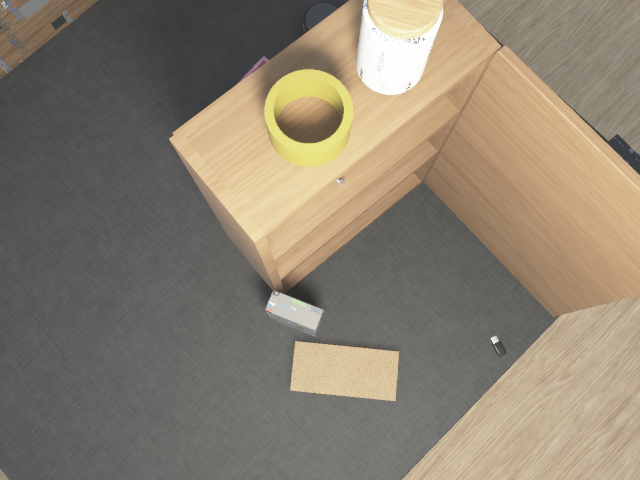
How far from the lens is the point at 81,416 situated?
1181 millimetres

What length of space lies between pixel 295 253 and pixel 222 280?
23.6 centimetres

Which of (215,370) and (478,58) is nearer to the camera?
(478,58)

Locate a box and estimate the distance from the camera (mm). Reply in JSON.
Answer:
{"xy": [344, 371], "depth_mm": 1181}

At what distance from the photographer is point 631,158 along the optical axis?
1230 mm

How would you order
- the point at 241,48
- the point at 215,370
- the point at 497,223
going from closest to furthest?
the point at 497,223 < the point at 215,370 < the point at 241,48

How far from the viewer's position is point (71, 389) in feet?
3.908

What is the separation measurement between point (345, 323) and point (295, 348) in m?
0.107

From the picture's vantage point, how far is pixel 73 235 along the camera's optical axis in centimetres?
125.1

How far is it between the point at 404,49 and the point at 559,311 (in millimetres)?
718

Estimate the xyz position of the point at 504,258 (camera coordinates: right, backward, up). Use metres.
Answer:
(0.347, -1.217, -0.035)

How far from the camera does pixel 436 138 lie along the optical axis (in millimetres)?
1065

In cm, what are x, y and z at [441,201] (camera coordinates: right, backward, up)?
(23.9, -127.2, 7.6)

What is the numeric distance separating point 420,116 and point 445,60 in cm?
17.0

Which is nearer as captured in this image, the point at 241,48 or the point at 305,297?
the point at 305,297

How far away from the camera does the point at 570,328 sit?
1.856m

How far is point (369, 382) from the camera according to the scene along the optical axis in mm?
1177

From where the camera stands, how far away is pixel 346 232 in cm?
124.2
